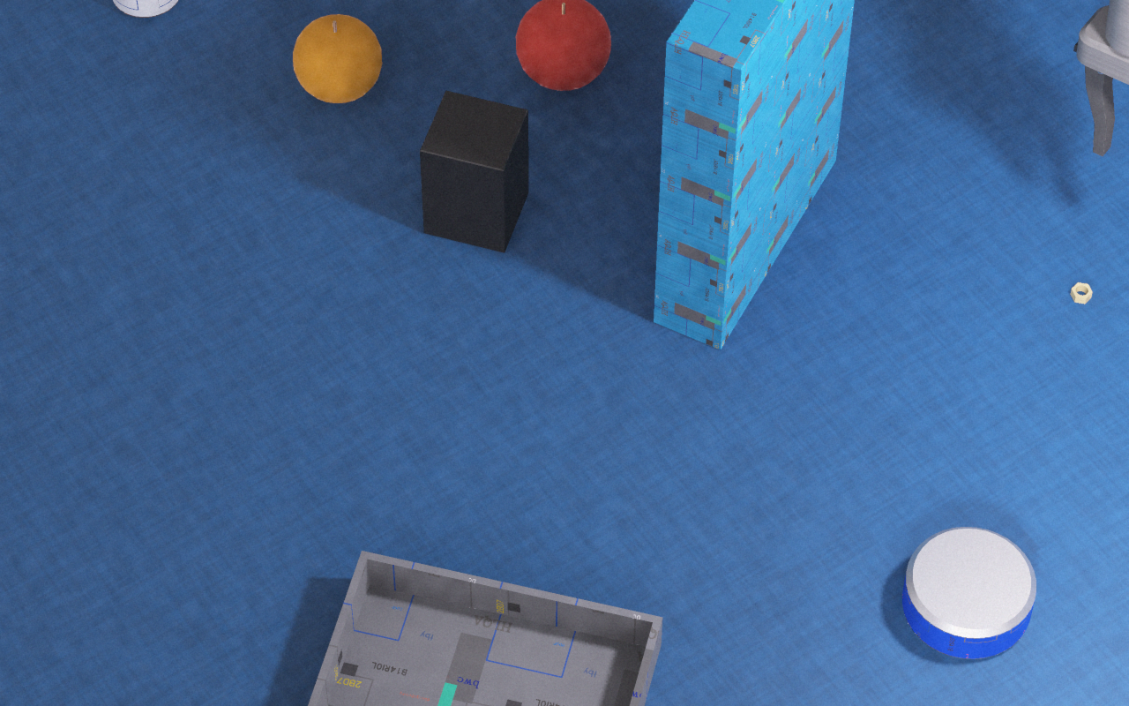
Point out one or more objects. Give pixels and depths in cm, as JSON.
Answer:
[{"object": "box", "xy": [474, 171], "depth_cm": 219.4}]

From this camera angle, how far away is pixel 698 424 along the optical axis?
2174 mm

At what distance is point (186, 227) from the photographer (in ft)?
7.456

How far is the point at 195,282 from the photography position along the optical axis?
2243 millimetres

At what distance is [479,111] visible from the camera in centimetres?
221.5

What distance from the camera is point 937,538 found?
6.820ft

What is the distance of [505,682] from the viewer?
6.728 feet

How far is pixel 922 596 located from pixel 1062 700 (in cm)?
11.2

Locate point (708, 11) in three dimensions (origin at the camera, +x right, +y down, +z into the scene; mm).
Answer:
(91, -215, 1998)

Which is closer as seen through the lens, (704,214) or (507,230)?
(704,214)

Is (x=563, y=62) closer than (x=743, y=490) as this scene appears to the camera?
No

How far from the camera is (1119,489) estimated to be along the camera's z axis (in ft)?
7.035

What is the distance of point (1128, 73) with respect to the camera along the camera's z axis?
2070 millimetres

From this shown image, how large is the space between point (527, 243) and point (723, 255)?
19.5cm

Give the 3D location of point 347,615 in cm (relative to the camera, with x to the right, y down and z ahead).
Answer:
(-14.0, 16.9, 204.3)

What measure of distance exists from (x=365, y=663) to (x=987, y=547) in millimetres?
413

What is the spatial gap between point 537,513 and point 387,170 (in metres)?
0.316
